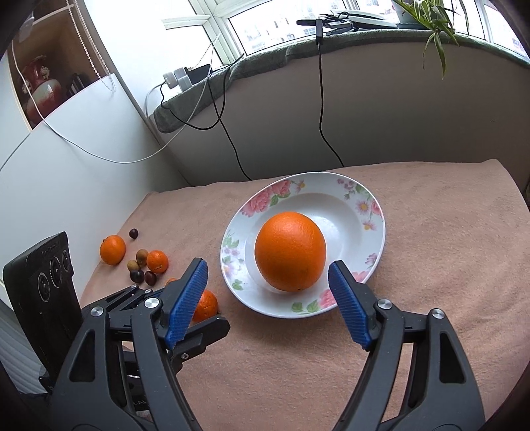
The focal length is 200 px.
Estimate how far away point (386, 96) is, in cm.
29.1
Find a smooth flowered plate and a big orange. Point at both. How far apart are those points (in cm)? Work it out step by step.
Smooth flowered plate: at (364, 199), depth ≈ 20.1 cm
Big orange: at (290, 251), depth ≈ 15.7 cm
Gap across the image ≈ 9.7 cm
Depth gap = 20.1 - 15.7 = 4.4 cm
Distance = √(gap across the image² + depth gap²) = √(9.7² + 4.4²) = 10.7 cm
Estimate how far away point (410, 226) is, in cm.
18.3
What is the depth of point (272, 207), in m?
0.27
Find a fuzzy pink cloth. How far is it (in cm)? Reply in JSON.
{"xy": [430, 265], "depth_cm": 14.6}
